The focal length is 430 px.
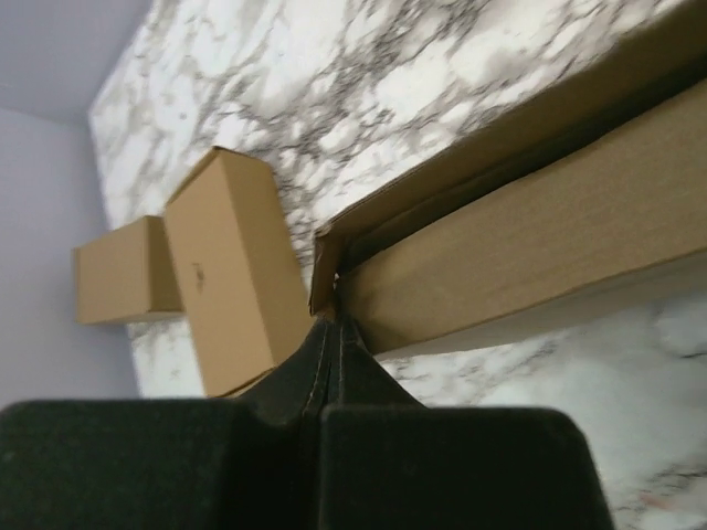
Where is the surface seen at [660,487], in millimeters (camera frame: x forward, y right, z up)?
(198, 140, -100)

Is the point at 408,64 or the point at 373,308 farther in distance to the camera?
the point at 408,64

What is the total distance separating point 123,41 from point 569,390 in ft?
2.134

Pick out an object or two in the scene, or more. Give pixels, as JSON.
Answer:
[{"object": "paper box", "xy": [530, 232]}]

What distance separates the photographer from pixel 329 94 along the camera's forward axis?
1.094 ft

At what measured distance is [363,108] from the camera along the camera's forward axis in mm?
313

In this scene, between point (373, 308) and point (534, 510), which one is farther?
point (373, 308)

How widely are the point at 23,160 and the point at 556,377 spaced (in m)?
0.681

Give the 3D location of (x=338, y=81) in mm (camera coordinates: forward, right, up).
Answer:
(328, -14, 144)

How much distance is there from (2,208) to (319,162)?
1.470 feet

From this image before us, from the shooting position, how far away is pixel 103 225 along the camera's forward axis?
0.608 metres

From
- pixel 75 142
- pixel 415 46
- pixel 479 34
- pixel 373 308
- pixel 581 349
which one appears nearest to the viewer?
pixel 373 308

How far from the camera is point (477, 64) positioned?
259 millimetres

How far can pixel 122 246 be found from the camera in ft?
1.435

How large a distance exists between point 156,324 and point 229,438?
0.505m

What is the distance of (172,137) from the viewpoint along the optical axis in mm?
480

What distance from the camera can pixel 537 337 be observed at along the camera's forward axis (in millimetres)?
233

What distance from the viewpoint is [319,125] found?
0.339 meters
